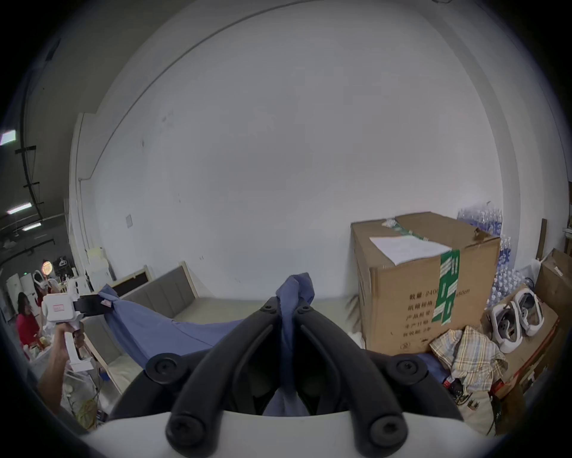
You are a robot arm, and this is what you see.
Of pixel x=342, y=246 and pixel x=274, y=272, which is a longer way from the camera? Answer in a sentence.
=> Out of pixel x=342, y=246 and pixel x=274, y=272, the one further from the camera is pixel x=274, y=272.
I'd like to know which is nearer the camera: pixel x=294, y=93 or pixel x=401, y=301. Answer in a sentence.
=> Of pixel x=294, y=93 and pixel x=401, y=301, the lower depth value goes to pixel x=401, y=301.
In the actual world, pixel x=294, y=93 is how far from pixel x=342, y=246? Answer in a sentence.
=> The 3D distance between pixel x=294, y=93 and pixel x=342, y=246 comes to 106.0 cm.
From this vantage point, how far off is pixel x=265, y=312? Answer in a sentence.
=> The scene depth at pixel x=265, y=312 is 8.7 cm.
